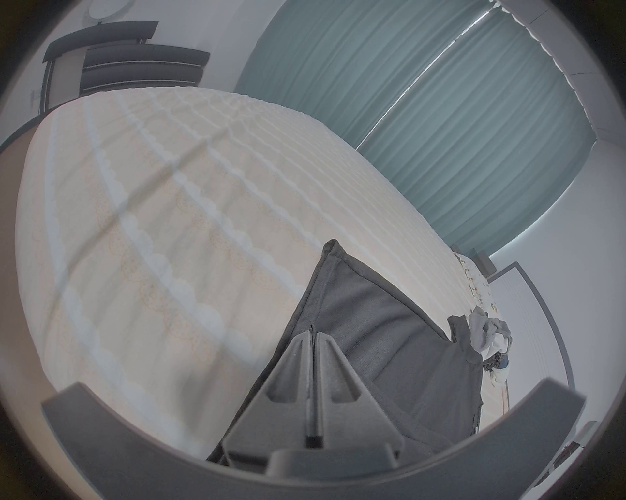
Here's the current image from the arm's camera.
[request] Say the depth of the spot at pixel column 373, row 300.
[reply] 0.216 metres
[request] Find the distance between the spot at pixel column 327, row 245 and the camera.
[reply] 0.228 metres
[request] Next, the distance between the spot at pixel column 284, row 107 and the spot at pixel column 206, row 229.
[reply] 0.900 metres
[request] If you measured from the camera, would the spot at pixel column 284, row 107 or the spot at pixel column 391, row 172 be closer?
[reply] the spot at pixel column 284, row 107
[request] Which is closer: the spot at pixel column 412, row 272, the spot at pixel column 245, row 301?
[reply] the spot at pixel column 245, row 301
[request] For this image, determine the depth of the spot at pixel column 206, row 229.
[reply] 0.147 metres
